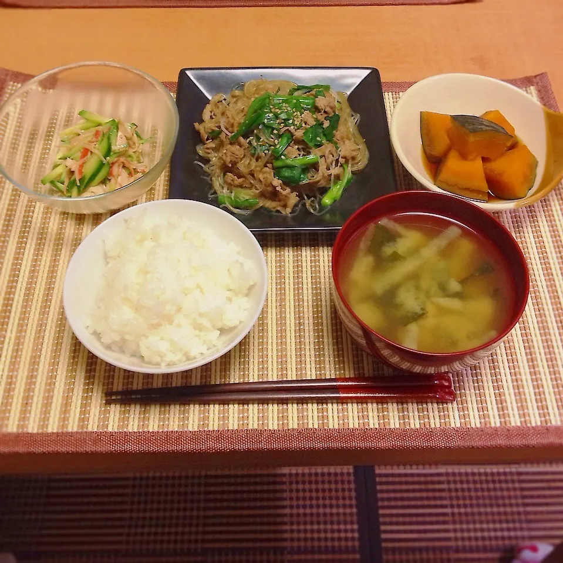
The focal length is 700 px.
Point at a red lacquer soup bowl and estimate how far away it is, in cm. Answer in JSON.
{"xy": [447, 212], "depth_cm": 45.8}
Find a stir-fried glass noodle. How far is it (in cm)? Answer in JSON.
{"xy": [280, 146], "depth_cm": 53.2}
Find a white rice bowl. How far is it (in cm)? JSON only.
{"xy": [165, 286], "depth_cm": 43.3}
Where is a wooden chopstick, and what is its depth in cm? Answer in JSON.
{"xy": [298, 390], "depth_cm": 44.5}
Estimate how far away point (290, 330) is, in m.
0.473
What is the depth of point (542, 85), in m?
0.589
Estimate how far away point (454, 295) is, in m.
0.438
